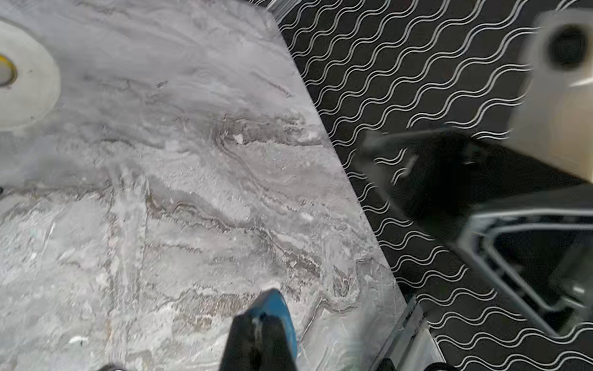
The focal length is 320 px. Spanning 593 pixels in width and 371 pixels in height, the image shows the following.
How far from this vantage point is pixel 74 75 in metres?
0.346

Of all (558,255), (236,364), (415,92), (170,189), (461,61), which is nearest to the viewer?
(236,364)

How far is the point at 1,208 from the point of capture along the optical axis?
0.856ft

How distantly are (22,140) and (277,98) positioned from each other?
0.456 m

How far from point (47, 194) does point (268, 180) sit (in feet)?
1.046

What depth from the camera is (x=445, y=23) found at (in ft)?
2.068

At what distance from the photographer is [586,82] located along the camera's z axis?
0.169m

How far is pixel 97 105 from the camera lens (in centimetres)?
35.7

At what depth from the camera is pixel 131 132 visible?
38.0cm

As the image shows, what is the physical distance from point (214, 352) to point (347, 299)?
280 mm

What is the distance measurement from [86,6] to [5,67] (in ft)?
0.498

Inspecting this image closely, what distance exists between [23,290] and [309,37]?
29.45 inches

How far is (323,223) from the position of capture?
0.620m

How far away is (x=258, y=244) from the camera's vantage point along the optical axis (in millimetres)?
479

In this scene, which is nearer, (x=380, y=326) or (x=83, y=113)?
(x=83, y=113)

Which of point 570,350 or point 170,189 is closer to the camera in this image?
point 170,189

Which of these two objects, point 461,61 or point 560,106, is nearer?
point 560,106

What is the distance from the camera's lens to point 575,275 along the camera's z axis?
0.524ft

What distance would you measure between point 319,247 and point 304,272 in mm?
65

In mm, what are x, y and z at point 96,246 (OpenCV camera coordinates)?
(-201, 56, 312)

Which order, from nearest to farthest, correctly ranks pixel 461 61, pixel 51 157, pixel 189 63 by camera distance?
pixel 51 157, pixel 189 63, pixel 461 61

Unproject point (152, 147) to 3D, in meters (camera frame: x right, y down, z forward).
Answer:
(-0.187, -0.047, 0.396)

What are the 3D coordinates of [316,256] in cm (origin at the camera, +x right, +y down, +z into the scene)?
(2.9, 10.8, 57.1)
